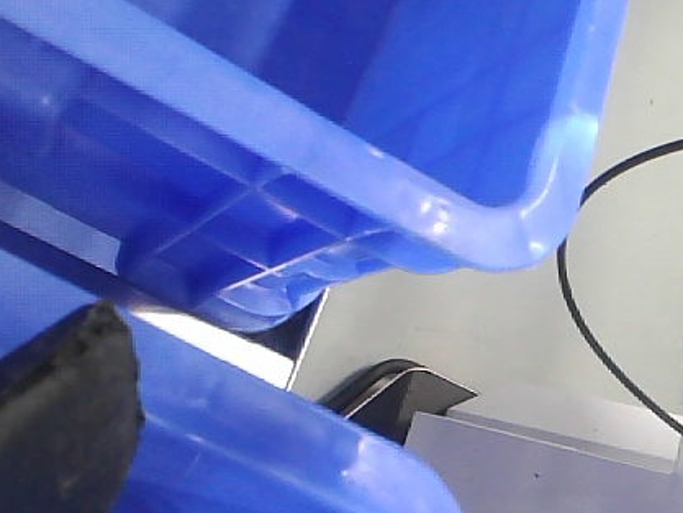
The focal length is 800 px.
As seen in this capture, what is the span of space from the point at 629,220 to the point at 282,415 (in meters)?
1.313

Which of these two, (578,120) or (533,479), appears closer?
(578,120)

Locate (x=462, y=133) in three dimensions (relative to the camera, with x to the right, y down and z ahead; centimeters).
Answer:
(3.7, -3.7, 24.2)

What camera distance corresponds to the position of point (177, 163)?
0.647ft

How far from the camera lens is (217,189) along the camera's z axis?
20.3 centimetres

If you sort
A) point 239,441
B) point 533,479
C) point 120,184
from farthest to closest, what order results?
point 533,479
point 120,184
point 239,441

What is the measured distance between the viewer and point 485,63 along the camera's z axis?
0.252 meters

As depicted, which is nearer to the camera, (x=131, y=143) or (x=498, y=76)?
(x=131, y=143)

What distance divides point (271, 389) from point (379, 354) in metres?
0.999

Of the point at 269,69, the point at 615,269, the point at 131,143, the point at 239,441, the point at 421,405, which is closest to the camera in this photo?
the point at 239,441

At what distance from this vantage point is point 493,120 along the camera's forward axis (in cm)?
22.6

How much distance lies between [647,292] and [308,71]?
1131mm

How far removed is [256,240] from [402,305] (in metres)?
0.949

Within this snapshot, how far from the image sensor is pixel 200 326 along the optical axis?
30.6 centimetres

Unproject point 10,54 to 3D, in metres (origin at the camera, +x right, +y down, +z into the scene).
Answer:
(-0.063, -0.039, 0.158)

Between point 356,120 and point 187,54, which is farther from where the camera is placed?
point 356,120

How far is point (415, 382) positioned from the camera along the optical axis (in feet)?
3.551

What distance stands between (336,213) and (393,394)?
35.43 inches

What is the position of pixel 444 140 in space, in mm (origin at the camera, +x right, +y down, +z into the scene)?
(33, -37, 252)

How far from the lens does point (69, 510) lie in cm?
10.2

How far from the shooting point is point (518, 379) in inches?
47.16

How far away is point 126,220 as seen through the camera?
10.36 inches

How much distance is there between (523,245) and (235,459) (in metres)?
0.080
